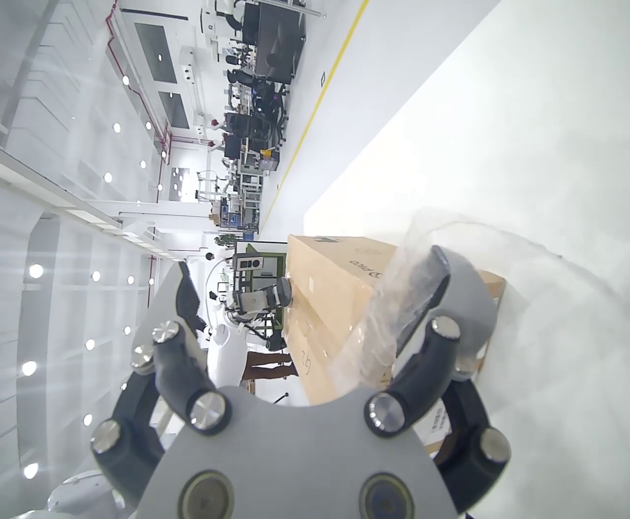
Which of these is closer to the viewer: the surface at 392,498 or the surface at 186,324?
The surface at 392,498 is closer.
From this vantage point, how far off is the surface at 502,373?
The camera is 23.3 centimetres from the surface at 502,373.
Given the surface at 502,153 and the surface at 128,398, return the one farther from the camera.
The surface at 502,153 is further away.
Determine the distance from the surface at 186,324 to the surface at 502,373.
31.5 centimetres
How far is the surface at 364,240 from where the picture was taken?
44.4 centimetres.
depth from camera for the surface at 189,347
Maybe 7.8 centimetres.
